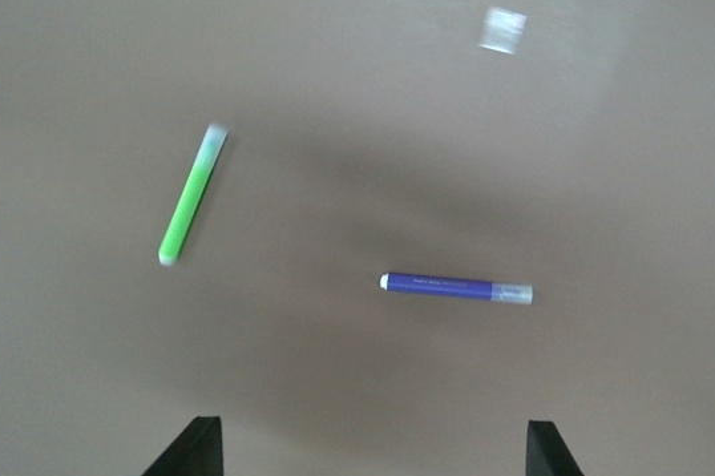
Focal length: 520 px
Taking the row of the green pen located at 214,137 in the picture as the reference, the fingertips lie below it.
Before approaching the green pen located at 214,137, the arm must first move 15.6 centimeters to the left and 12.1 centimeters up.
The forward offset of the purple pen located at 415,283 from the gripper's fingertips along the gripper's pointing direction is 29.3 centimeters.
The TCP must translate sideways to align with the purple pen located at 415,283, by 1.5 centimeters to the right.
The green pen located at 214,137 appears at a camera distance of 43.7 centimeters.
